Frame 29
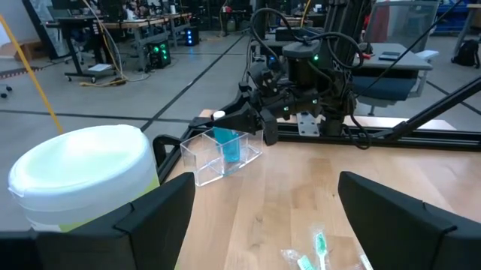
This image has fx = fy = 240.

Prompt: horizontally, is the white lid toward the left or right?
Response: left

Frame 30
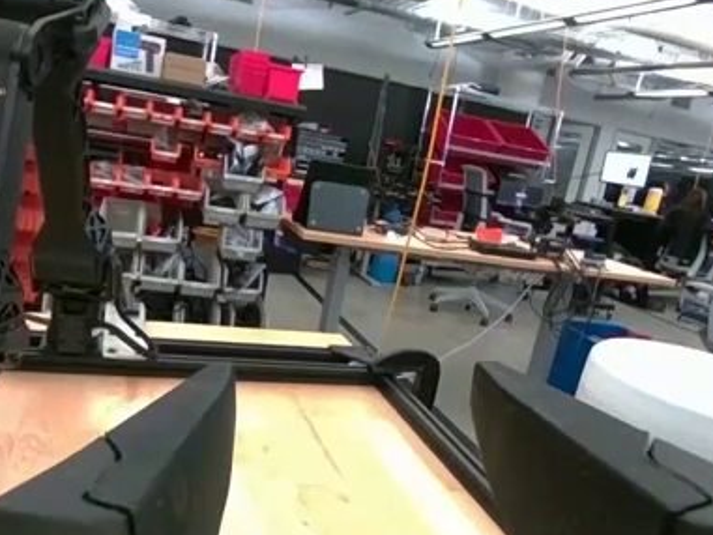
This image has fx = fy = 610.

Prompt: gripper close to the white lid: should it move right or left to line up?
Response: right

